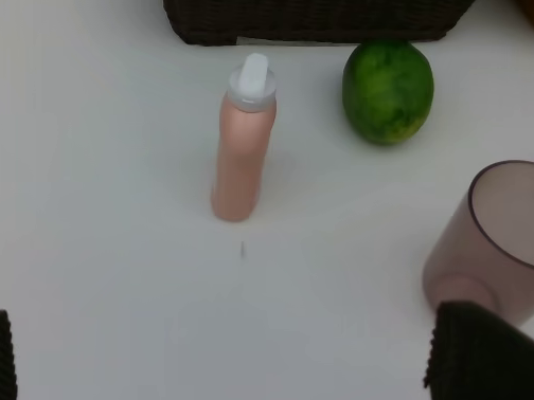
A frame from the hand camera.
Give the horizontal offset in the image from the fingertips to the green fruit located at (388, 91).
1) 125 millimeters to the right
2) 125 millimeters to the left

1

Work out how far left or right the pink bottle located at (242, 150) is from the claw.
1) 20 millimeters to the right
2) 20 millimeters to the left

1

Where along the depth axis is the pink bottle located at (242, 150), counting from the camera?
1) 629 millimeters
2) 218 millimeters
3) 371 millimeters
4) 1069 millimeters

3

Moving forward 690 millimeters along where it's aimed, does the hand stay short of the green fruit located at (388, 91)?
1) No
2) Yes

1

